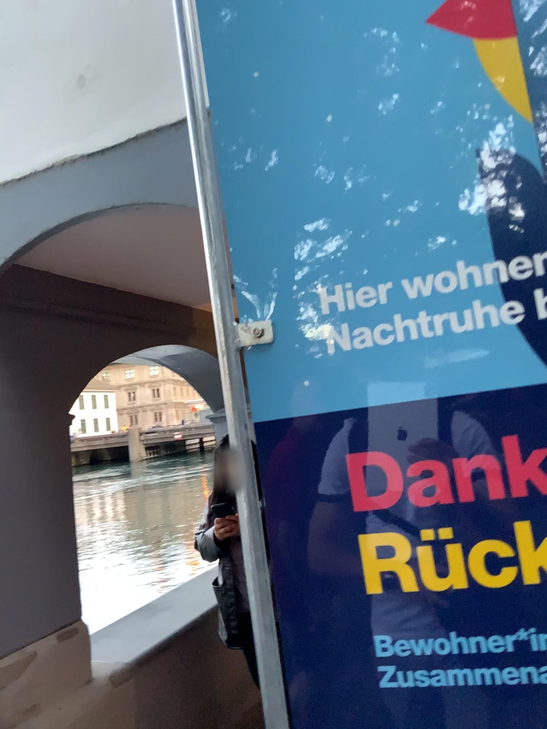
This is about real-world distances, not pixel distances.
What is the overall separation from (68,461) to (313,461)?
1717 mm

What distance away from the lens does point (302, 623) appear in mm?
745

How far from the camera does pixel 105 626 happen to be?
103 inches

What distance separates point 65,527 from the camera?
2172mm

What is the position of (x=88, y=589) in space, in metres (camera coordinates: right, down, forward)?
(-0.92, 1.16, 3.03)

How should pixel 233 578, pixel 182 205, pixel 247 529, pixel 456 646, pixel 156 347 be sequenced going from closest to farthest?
pixel 456 646
pixel 247 529
pixel 182 205
pixel 233 578
pixel 156 347

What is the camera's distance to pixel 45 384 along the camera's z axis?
7.27 ft

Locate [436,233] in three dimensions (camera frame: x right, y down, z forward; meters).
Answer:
(0.20, -0.15, 0.73)

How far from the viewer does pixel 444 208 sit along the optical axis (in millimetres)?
732

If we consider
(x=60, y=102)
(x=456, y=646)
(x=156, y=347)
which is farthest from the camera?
(x=156, y=347)

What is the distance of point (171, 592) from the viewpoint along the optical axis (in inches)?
118

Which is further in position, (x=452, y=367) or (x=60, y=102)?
(x=60, y=102)

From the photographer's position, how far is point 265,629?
76 centimetres

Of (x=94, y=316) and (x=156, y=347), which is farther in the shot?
(x=156, y=347)

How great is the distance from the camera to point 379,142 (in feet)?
2.48

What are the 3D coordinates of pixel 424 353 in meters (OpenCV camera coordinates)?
(0.18, 0.00, 0.73)

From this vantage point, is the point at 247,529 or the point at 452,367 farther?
the point at 247,529

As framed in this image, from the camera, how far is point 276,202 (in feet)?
2.58

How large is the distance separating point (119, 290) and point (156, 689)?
162cm

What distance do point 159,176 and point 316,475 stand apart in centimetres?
116

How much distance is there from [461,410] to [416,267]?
18cm

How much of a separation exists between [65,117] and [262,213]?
1.27 metres

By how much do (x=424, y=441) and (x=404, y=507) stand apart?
0.27 feet
